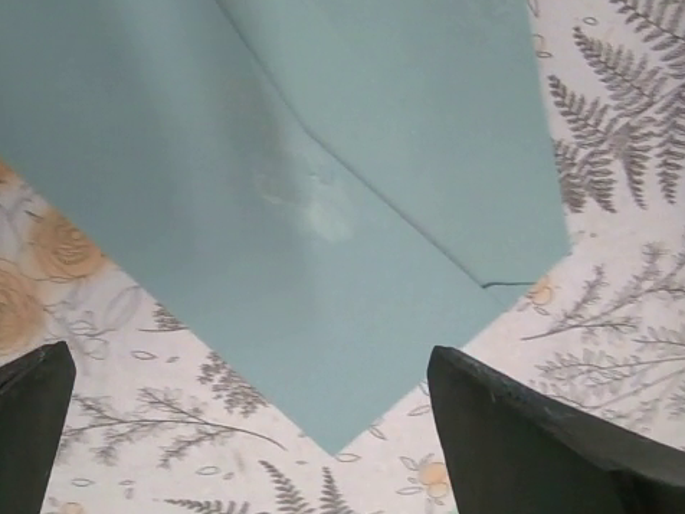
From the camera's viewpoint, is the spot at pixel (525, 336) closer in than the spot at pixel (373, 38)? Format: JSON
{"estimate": false}
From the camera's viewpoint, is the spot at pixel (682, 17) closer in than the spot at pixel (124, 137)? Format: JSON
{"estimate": false}
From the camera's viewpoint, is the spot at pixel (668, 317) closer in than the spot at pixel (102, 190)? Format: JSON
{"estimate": false}
